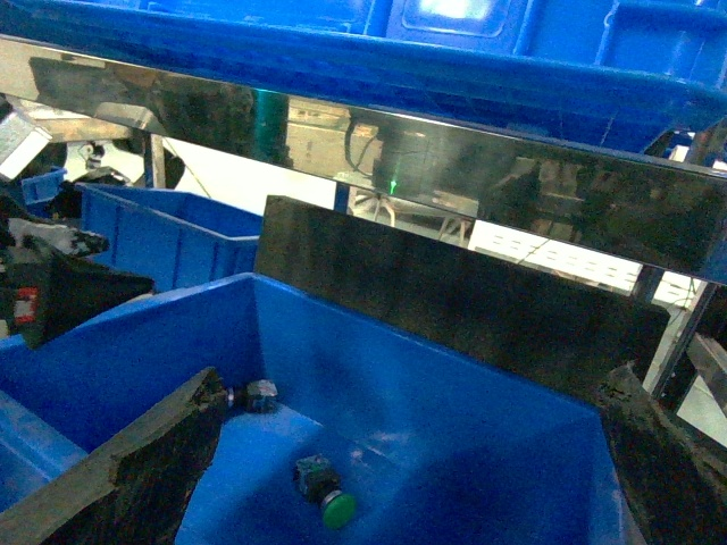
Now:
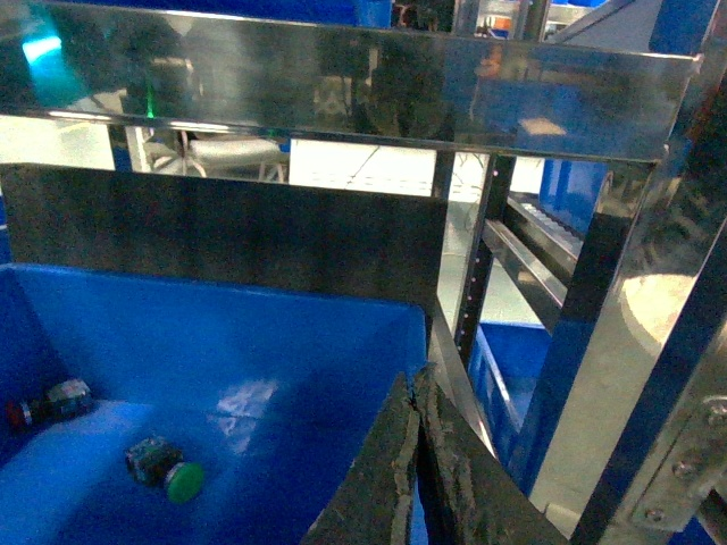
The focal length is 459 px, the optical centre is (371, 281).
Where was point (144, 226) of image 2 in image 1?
[360, 267]
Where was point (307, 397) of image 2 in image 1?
[462, 468]
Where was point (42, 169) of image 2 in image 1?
[296, 204]
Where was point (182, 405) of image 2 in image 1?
[345, 433]
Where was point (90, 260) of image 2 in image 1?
[309, 285]
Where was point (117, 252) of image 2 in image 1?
[332, 284]
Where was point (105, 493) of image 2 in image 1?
[271, 491]
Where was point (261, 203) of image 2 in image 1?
[469, 271]
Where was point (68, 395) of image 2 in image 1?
[261, 393]
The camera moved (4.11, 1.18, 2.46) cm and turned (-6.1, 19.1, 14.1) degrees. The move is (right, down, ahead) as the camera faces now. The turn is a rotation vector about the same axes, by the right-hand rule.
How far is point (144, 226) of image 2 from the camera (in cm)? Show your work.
Same point in image 1: (360, 267)
Lens distortion: small
Corrected for the turn = (360, 267) rotated by (6.1, -19.1, -14.1) degrees = (191, 238)
Shift in x = 191 - 144 = 47 px
Pixels from centre = 191 - 371 = -180 px
Depth = (focal length * move right - pixels from centre * move ahead) / shift = (459 * 4.11 - (-180) * 2.46) / 47 = (1886.49 - (-442.8)) / 47 = 2329.29 / 47 = 49.6 cm
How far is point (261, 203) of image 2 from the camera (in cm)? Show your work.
Same point in image 1: (469, 271)
Lens distortion: small
Corrected for the turn = (469, 271) rotated by (6.1, -19.1, -14.1) degrees = (304, 218)
Shift in x = 304 - 261 = 43 px
Pixels from centre = 304 - 371 = -67 px
Depth = (focal length * move right - pixels from centre * move ahead) / shift = (459 * 4.11 - (-67) * 2.46) / 43 = (1886.49 - (-164.82)) / 43 = 2051.31 / 43 = 47.7 cm
